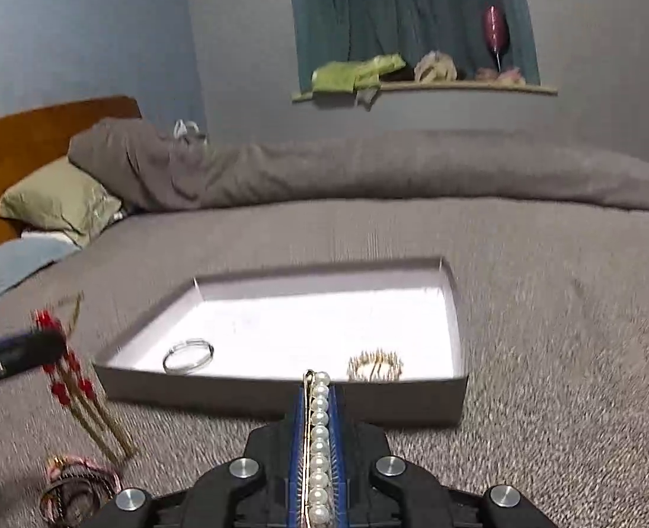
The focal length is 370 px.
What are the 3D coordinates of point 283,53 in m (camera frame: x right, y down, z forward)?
(-0.250, -1.362, 2.057)

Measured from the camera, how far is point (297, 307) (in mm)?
376

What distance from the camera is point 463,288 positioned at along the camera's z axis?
36.0 cm

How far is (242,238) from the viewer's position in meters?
0.657

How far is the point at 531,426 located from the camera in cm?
17.9

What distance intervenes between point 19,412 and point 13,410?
14 mm

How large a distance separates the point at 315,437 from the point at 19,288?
0.917 metres

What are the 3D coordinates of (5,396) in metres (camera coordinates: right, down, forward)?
(-0.371, 0.139, 0.278)

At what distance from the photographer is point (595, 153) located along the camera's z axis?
641 millimetres

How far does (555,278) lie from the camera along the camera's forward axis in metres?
0.346

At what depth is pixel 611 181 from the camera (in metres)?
0.568

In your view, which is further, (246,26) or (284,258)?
(246,26)

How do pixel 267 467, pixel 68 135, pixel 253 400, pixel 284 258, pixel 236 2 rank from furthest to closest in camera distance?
pixel 236 2 > pixel 68 135 > pixel 284 258 > pixel 253 400 > pixel 267 467

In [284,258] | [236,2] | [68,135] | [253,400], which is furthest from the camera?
[236,2]

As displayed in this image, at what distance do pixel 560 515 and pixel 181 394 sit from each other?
0.822ft

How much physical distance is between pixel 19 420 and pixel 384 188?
0.740 m

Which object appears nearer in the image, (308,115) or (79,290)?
(79,290)

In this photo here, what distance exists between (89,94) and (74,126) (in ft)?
0.936

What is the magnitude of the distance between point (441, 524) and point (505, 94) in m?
2.312

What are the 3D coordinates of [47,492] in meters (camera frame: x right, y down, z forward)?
(-0.200, 0.156, 0.164)

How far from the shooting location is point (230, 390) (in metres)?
0.219

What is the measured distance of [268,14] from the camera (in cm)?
195.6

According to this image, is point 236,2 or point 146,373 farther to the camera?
point 236,2
